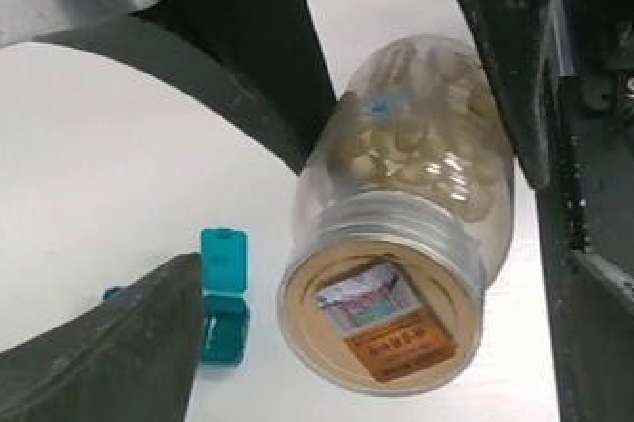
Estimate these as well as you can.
> Tell me how wide the bottle at (407, 182) is.
5.0 cm
